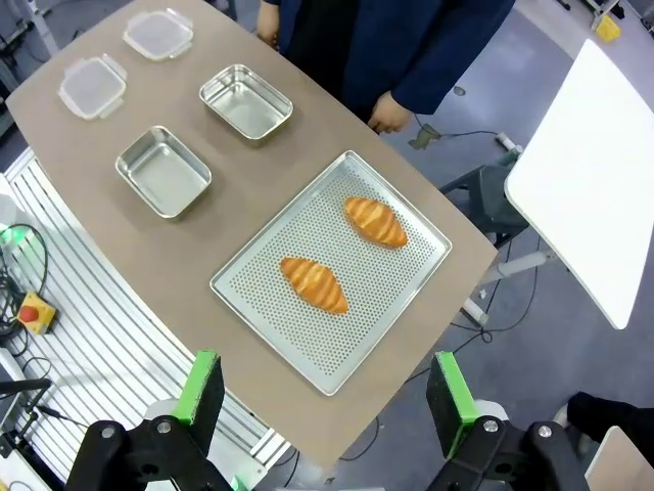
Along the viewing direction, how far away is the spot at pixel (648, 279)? Around 2.03 m
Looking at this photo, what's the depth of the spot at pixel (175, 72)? Around 0.75 m
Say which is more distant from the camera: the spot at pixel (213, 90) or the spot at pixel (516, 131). The spot at pixel (516, 131)
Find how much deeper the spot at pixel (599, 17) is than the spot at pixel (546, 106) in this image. Around 0.38 m
